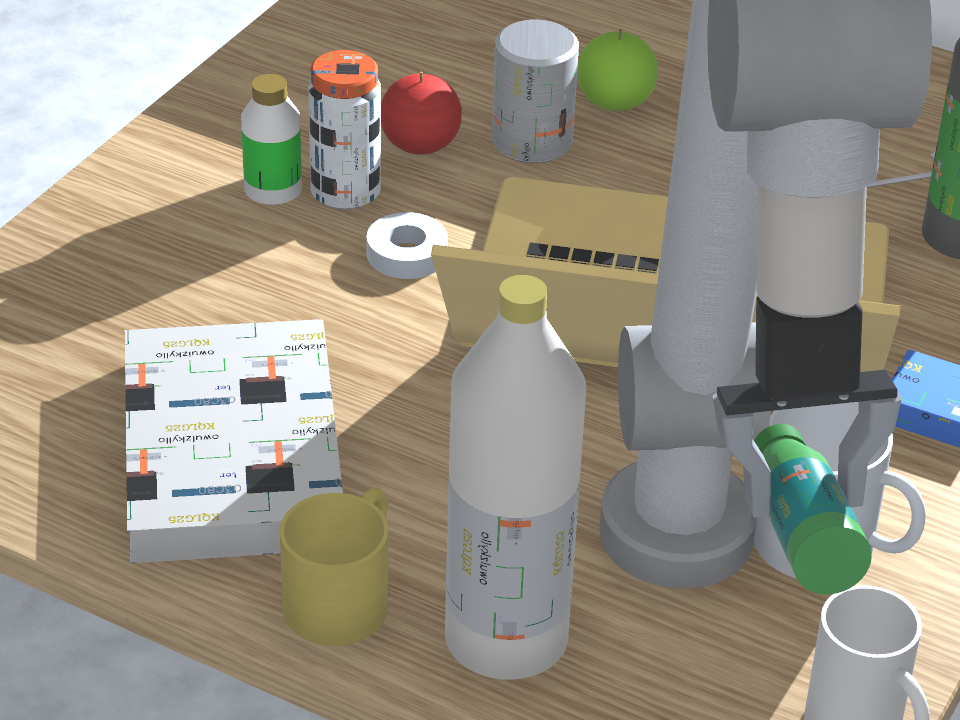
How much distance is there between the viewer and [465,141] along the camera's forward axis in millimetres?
2168

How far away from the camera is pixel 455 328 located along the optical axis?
190.2cm

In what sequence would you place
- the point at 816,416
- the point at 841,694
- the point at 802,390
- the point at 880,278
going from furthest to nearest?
1. the point at 880,278
2. the point at 816,416
3. the point at 841,694
4. the point at 802,390

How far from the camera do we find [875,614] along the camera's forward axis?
63.29 inches

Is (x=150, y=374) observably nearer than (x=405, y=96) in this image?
Yes

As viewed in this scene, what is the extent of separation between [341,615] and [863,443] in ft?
1.628

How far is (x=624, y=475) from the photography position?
177.4 centimetres

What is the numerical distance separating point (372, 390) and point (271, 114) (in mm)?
287

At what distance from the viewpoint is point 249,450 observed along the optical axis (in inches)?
70.35

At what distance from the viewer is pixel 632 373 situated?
1643 millimetres

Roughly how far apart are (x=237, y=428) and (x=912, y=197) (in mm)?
679

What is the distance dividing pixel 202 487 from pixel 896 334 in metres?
0.600

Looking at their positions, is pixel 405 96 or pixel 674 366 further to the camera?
pixel 405 96

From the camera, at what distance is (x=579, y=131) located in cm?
218.5

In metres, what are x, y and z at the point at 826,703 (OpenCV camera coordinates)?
(0.232, 0.230, 1.591)

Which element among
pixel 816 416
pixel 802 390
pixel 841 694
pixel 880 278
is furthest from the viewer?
pixel 880 278

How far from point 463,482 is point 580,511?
24.8 centimetres

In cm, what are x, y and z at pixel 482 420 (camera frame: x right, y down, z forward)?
(0.2, 3.9, 151.6)

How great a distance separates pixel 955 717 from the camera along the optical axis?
2490mm

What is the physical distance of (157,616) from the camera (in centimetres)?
169.9

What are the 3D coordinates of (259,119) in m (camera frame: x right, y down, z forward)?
(-0.189, -0.206, 2.036)

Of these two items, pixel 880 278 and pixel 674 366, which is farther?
pixel 880 278

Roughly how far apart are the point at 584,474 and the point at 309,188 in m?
0.434
